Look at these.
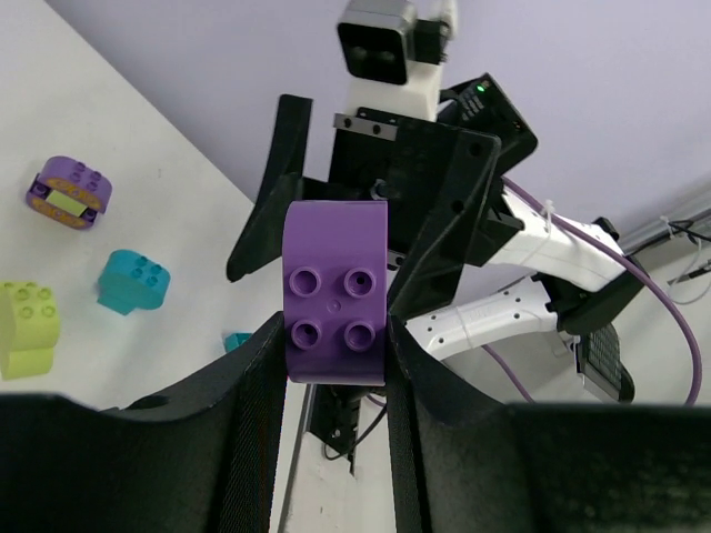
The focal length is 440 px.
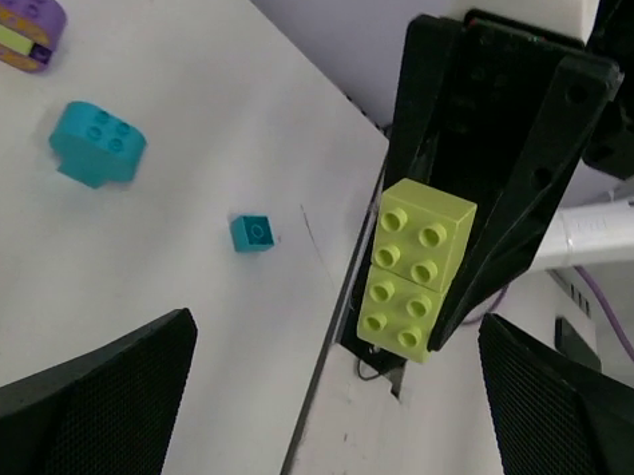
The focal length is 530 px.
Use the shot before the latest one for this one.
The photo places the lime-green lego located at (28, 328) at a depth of 336mm.
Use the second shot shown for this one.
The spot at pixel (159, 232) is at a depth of 466mm.
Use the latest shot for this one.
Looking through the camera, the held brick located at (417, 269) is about 192mm away.
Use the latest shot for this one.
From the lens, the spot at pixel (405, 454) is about 563mm away.
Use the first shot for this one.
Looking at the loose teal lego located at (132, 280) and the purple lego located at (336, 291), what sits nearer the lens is the purple lego.
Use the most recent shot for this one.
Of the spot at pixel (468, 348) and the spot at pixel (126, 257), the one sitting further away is the spot at pixel (468, 348).
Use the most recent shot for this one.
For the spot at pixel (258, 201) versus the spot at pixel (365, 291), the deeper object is the spot at pixel (258, 201).
